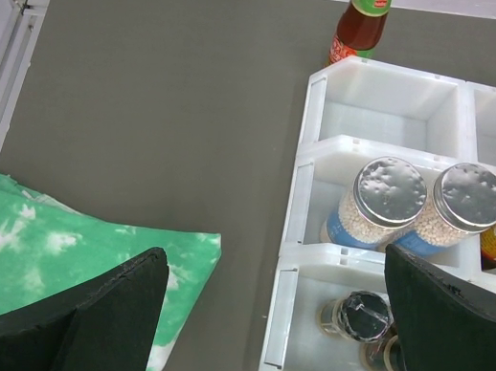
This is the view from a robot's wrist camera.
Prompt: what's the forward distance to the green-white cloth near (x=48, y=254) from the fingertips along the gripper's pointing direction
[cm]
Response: 11.5 centimeters in the pointing direction.

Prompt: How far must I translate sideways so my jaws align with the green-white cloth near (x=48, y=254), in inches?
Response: Should be 8.7 inches left.

